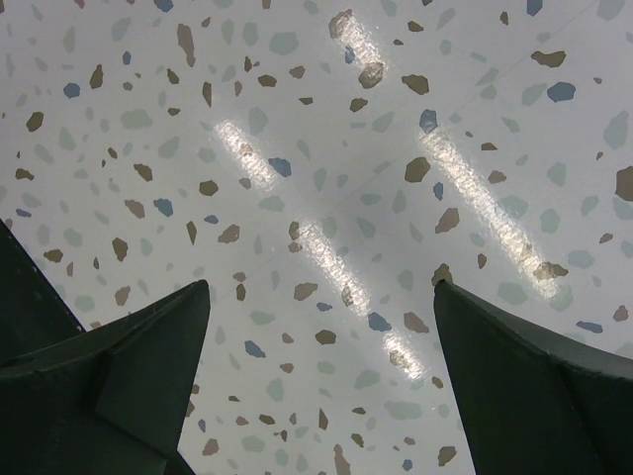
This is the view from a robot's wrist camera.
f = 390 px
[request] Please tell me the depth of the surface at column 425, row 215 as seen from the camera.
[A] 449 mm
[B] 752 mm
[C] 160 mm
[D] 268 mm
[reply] D
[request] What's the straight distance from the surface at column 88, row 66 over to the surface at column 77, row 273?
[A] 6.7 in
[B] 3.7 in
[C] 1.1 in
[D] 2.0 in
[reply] A
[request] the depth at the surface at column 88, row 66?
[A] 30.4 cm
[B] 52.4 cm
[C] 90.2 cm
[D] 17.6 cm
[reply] A
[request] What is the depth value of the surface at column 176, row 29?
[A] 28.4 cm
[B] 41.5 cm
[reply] A
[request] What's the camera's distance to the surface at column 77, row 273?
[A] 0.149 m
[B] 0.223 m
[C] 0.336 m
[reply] C
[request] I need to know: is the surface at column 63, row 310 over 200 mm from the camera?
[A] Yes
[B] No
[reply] A
